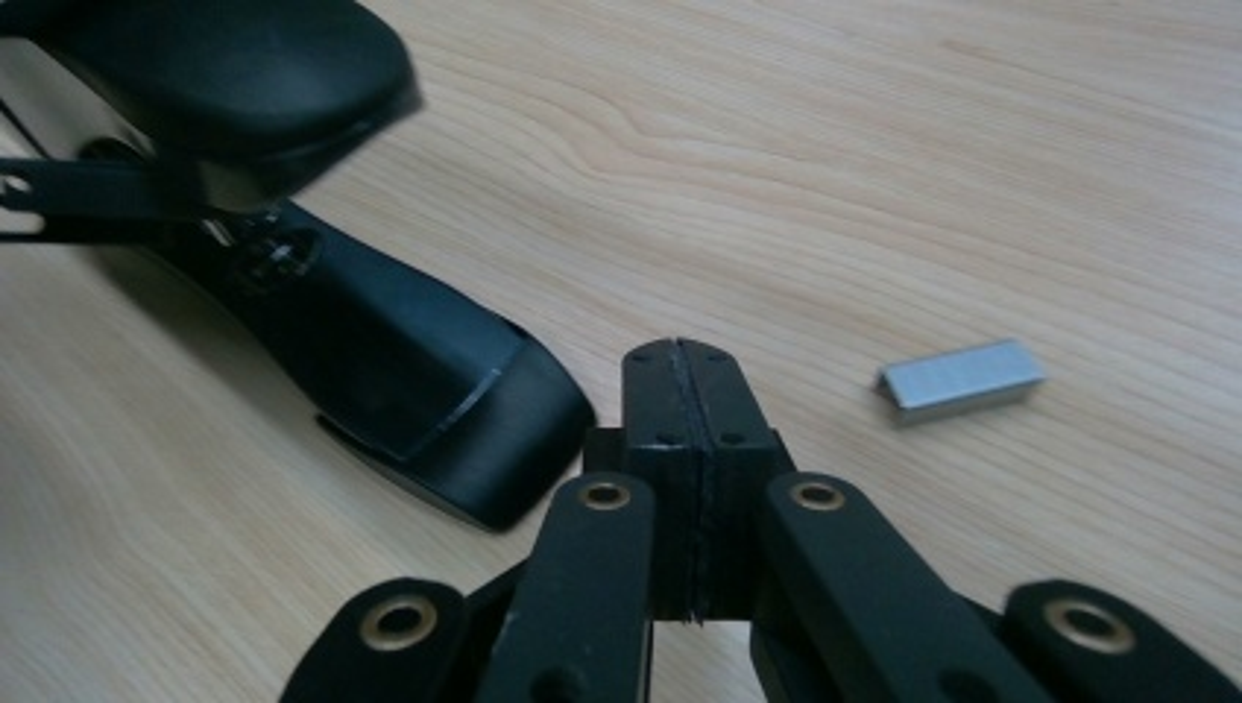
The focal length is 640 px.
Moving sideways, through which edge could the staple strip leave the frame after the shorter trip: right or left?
right
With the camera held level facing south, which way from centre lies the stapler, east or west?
east
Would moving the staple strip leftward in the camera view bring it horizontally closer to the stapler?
yes
